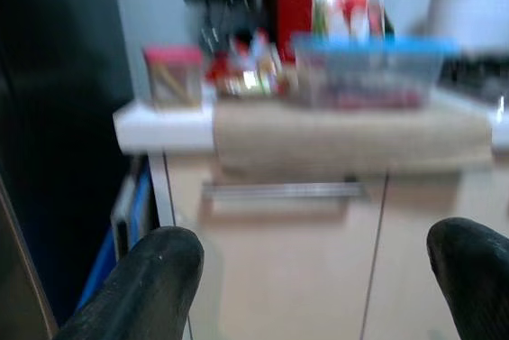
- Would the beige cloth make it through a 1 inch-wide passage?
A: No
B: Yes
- A
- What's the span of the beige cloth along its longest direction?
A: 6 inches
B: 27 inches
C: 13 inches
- C
